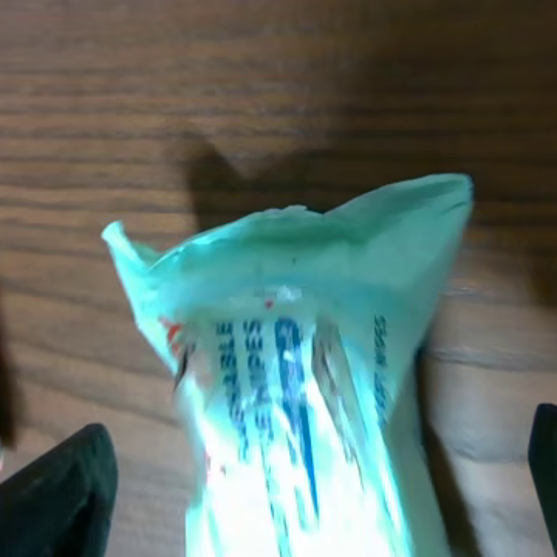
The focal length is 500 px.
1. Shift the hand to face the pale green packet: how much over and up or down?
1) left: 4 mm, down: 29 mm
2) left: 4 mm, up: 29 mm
2
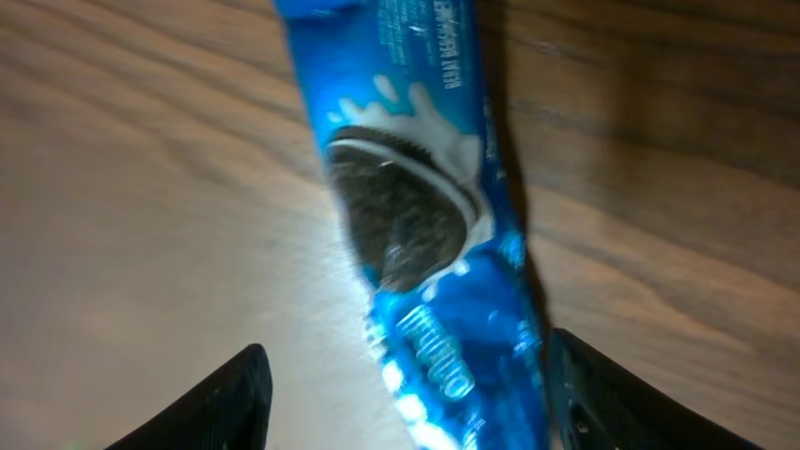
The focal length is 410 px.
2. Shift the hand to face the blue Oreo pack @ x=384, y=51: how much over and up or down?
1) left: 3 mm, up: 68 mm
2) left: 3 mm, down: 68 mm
1
